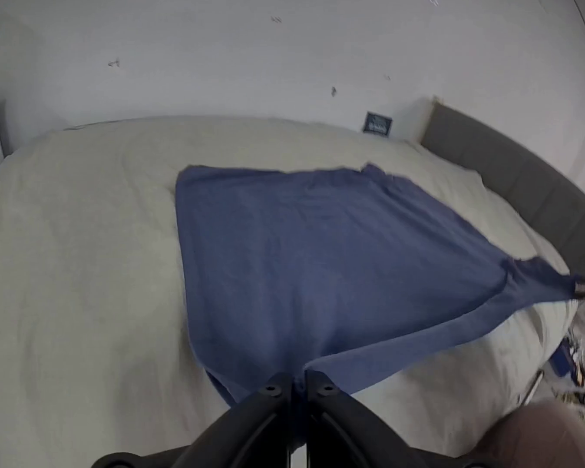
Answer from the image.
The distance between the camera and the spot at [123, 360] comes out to 0.19 m.
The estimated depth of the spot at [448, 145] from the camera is 1.06 m.
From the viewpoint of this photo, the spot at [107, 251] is 0.29 m away.
